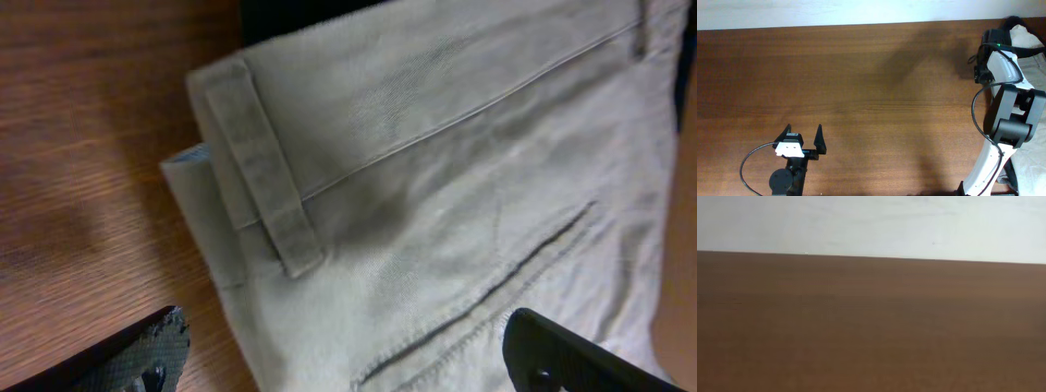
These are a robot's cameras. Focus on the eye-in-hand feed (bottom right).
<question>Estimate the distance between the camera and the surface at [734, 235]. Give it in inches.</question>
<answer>~24.3 in</answer>
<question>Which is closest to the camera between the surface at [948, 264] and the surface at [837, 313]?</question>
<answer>the surface at [837, 313]</answer>
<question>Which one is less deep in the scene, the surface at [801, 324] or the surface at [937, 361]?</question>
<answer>the surface at [937, 361]</answer>
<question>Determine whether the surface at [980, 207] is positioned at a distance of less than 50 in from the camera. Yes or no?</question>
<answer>yes</answer>
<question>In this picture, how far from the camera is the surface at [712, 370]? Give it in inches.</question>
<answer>~13.8 in</answer>
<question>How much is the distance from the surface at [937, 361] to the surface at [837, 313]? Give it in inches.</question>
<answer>~6.2 in</answer>
